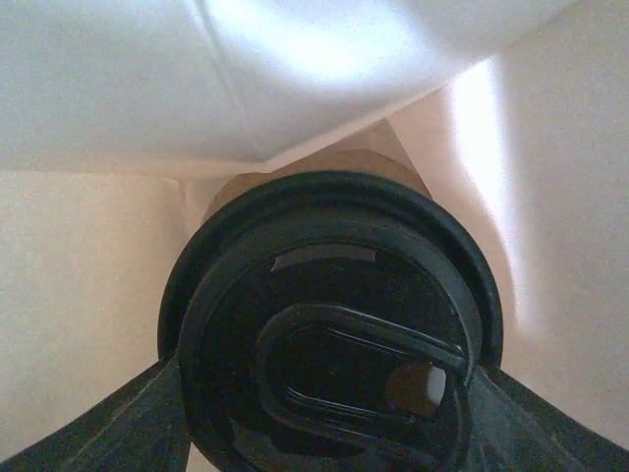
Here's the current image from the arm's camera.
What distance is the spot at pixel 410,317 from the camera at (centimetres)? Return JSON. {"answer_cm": 8.4}
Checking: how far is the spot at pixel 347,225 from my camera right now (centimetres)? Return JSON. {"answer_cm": 8.2}
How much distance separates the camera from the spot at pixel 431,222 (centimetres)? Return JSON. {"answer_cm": 9.2}
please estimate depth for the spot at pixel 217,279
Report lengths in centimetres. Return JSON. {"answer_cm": 8.4}
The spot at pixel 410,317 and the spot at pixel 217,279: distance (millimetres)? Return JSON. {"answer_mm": 43}
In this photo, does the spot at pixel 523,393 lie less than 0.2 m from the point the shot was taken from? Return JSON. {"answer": true}
